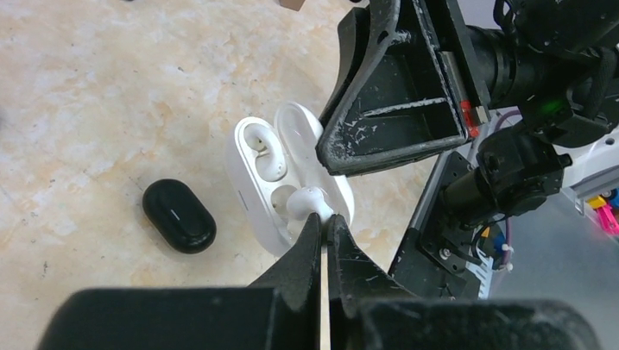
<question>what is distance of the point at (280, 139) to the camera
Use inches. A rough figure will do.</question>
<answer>Around 7 in.</answer>
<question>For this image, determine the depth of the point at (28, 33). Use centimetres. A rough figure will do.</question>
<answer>Around 33 cm.</answer>
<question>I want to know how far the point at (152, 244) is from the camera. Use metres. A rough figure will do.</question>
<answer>Around 0.30 m.</answer>
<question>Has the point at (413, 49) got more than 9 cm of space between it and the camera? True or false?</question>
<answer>True.</answer>
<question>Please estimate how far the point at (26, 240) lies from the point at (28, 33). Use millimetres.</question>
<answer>Around 189 mm.</answer>
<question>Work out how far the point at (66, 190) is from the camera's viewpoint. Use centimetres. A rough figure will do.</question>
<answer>Around 29 cm.</answer>
